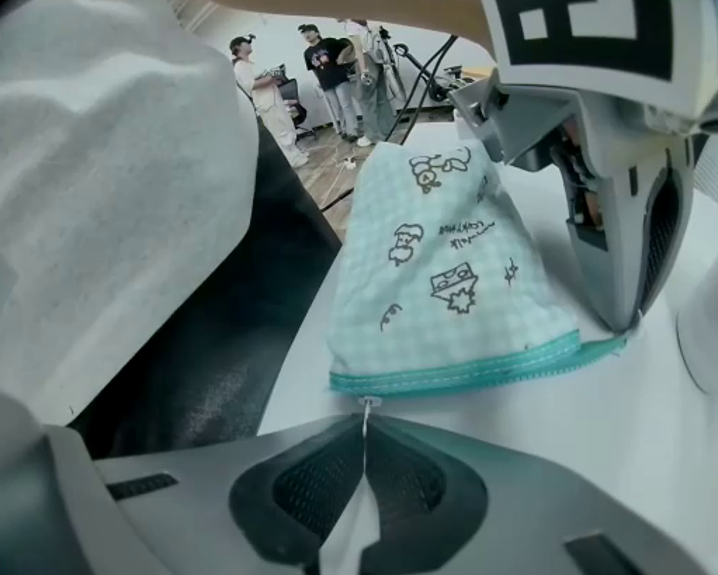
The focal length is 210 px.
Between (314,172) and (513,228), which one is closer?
(513,228)

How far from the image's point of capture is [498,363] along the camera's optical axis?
7.8 centimetres

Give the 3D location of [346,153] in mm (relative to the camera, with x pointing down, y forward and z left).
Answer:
(-1242, 1828, 127)

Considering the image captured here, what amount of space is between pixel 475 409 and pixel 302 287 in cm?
13.4

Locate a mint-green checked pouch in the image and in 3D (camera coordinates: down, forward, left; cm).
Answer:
(444,272), at (-0.9, 10.6, -4.4)

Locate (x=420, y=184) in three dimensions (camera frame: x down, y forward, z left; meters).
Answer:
(-0.056, 0.107, -0.032)

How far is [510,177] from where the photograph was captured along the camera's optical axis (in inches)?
6.96

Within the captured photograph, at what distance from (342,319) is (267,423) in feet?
0.291

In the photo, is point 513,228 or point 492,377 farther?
point 513,228

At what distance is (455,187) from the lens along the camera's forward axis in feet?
0.333

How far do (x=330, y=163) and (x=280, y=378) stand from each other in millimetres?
2044

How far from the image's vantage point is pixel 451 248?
0.367ft

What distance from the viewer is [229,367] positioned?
111 mm

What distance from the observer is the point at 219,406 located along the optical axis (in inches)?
4.03

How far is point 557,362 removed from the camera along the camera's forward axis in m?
0.071

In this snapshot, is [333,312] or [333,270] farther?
[333,270]

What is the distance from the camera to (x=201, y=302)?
0.106 meters

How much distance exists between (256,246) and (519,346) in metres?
0.158
